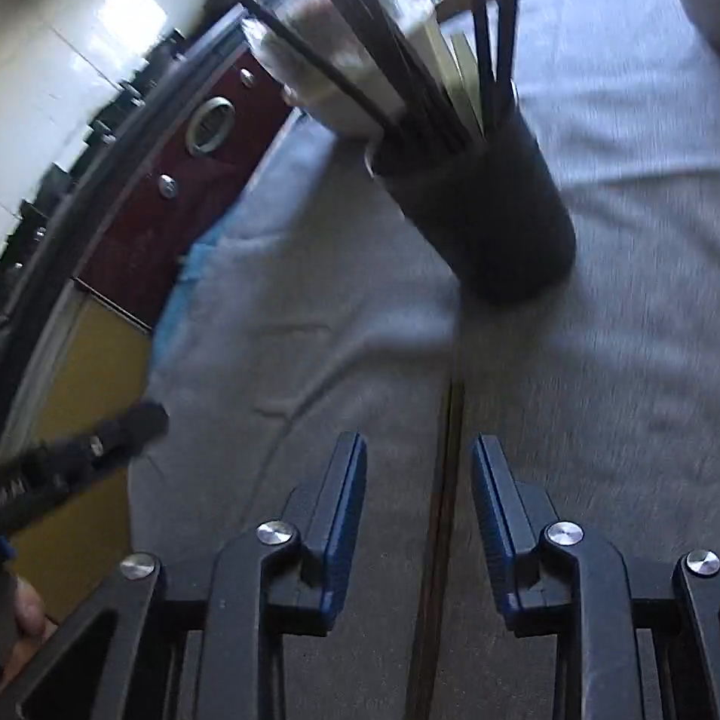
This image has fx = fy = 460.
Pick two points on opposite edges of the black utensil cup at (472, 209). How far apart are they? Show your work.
Physical size ≈ 7.0 cm
Endpoints: (422, 234), (550, 173)
Size in pixels = √((550 - 422)² + (234 - 173)²) = 142 px
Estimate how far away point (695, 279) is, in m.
0.203
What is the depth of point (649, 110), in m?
0.274
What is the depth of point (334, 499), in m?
0.092
